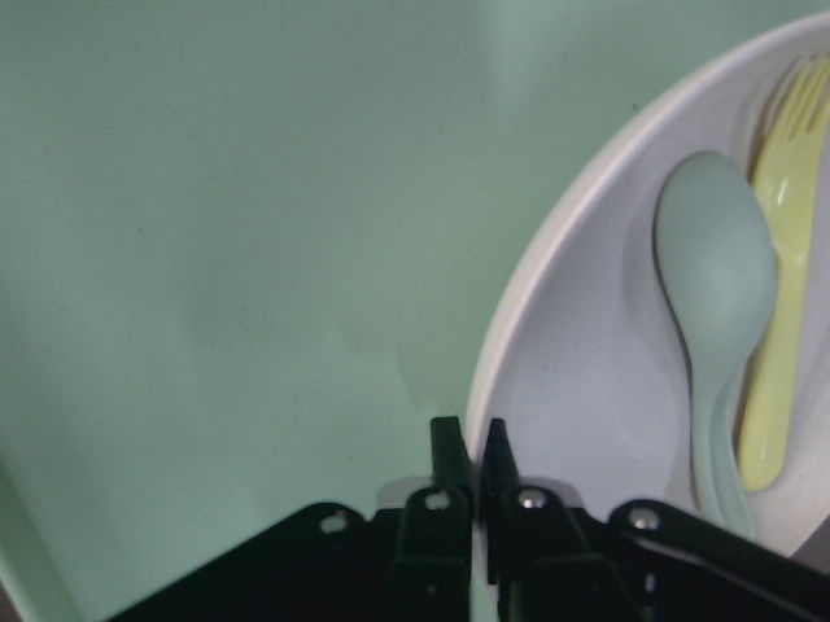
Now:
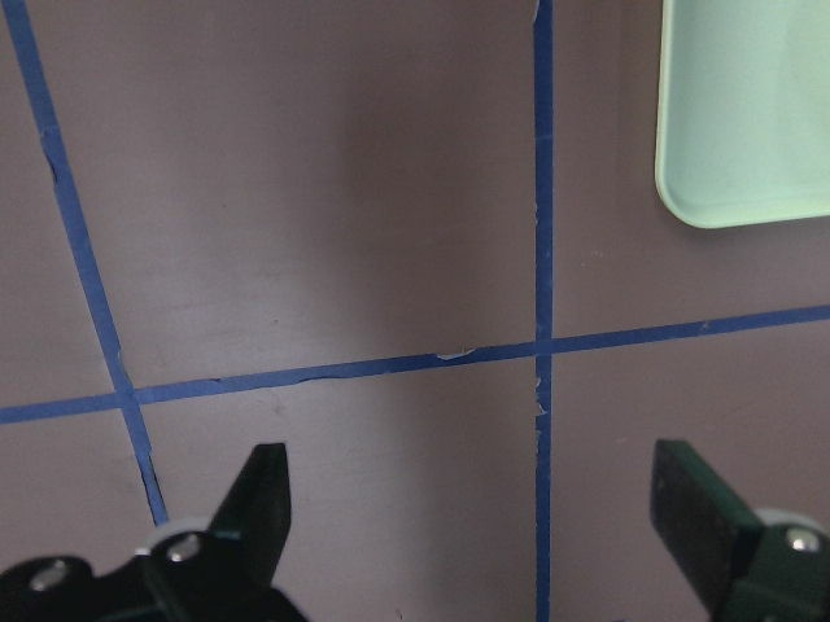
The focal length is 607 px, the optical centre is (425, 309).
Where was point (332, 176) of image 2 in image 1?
out of view
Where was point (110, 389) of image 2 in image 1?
out of view
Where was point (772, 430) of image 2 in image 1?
out of view
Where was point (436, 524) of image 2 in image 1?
out of view
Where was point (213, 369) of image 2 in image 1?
out of view
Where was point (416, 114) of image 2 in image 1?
out of view
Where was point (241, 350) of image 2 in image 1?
out of view
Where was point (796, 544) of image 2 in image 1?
on the gripper
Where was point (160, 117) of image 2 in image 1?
out of view
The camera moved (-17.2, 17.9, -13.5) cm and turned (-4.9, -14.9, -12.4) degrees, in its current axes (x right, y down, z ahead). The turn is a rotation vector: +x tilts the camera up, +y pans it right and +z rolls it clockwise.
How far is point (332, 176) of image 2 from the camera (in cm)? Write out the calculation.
Match in image 1: out of view, so can't triangulate
Depth by eye ≈ 31.1 cm
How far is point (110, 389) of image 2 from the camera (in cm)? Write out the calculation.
Match in image 1: out of view, so can't triangulate
Depth by eye ≈ 33.6 cm
